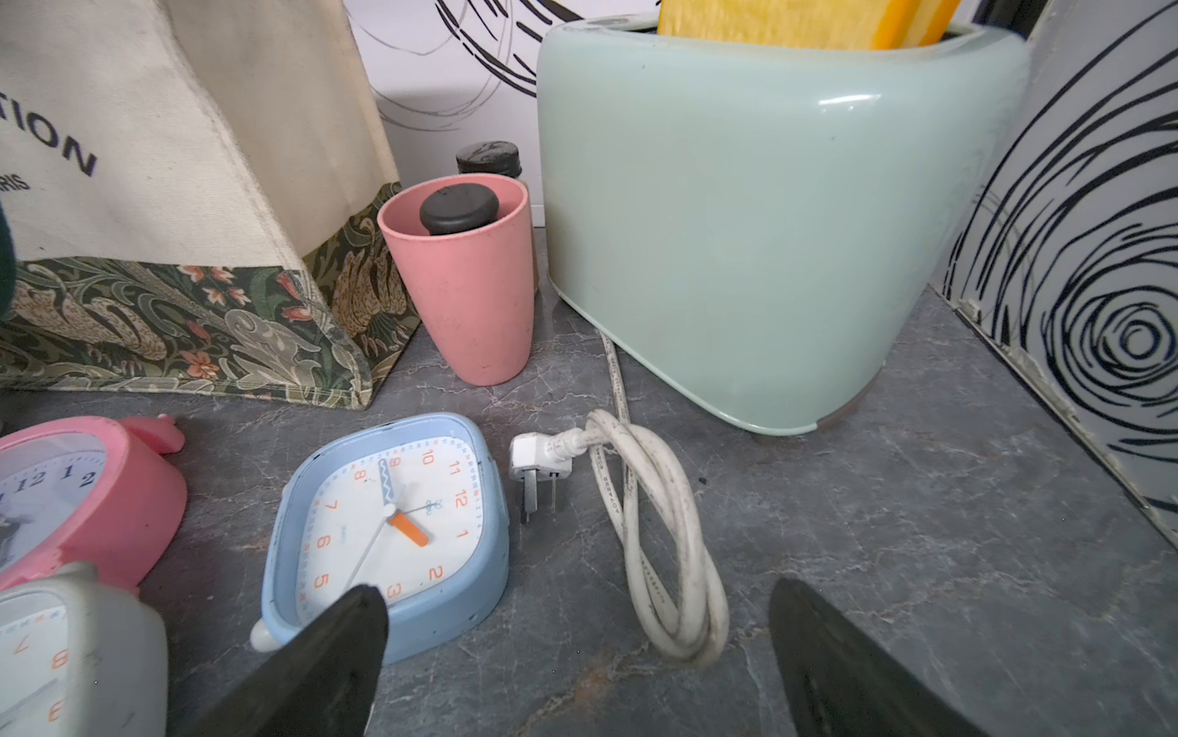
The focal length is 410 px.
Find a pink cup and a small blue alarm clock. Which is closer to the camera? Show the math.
Pink cup: pixel (464, 272), depth ≈ 20.4 cm
Small blue alarm clock: pixel (394, 508), depth ≈ 18.1 cm
Depths: 18.1 < 20.4
Closer: small blue alarm clock
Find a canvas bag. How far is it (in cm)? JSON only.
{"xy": [198, 172], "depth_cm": 18.2}
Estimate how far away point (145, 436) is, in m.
0.235
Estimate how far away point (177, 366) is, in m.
0.283
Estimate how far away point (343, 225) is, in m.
0.243
